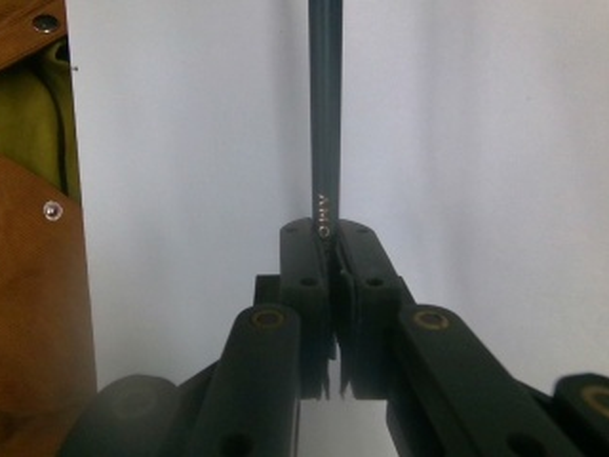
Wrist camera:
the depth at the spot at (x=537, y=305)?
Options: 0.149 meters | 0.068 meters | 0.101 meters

0.149 meters

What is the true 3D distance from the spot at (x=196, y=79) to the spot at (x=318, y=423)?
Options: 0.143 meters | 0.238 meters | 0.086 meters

0.143 meters

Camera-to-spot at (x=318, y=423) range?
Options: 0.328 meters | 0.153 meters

0.153 meters

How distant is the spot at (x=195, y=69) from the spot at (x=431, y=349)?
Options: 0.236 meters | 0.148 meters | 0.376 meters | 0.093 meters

0.148 meters

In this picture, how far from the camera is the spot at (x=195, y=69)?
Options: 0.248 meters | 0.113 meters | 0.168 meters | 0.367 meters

0.168 meters

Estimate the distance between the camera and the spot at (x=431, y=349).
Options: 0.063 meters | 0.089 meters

0.063 meters

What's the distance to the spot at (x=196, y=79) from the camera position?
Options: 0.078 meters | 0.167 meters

0.167 meters

